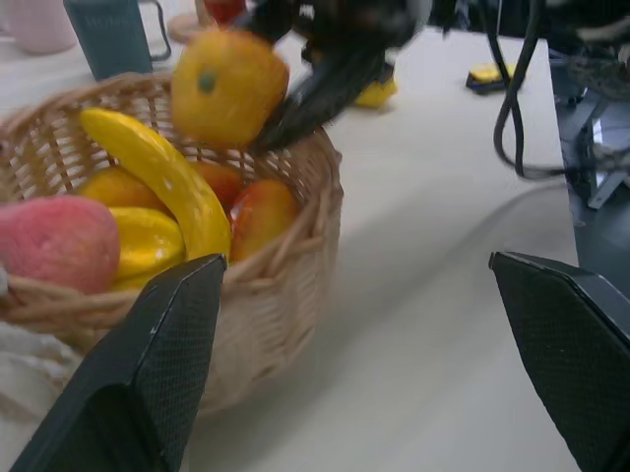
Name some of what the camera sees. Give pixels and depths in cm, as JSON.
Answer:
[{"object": "yellow-orange fruit", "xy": [228, 87], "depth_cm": 16.6}, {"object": "banana", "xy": [157, 177], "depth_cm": 22.8}, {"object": "pink peach", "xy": [59, 242], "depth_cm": 16.9}, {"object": "wicker basket", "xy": [294, 236], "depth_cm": 15.9}]

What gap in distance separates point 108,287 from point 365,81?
0.163 meters

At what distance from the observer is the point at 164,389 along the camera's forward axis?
0.210ft

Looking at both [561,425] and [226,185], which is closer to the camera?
[561,425]

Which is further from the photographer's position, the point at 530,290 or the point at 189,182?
the point at 189,182

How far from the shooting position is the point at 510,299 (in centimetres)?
9.4

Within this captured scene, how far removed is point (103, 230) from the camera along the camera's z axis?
0.620 ft

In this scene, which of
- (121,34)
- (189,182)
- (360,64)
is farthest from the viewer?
(121,34)

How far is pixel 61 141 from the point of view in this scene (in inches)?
10.02

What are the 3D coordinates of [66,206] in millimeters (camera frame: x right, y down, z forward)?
(-118, -15, 181)

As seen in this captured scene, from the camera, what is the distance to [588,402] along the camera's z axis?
0.066 metres

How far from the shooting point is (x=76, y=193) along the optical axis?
248mm

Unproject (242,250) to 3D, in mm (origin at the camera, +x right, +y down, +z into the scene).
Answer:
(-43, 7, 228)

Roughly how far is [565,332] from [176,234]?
204 millimetres

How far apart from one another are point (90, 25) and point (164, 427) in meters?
0.532

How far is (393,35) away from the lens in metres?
0.169

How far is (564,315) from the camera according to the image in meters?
0.073
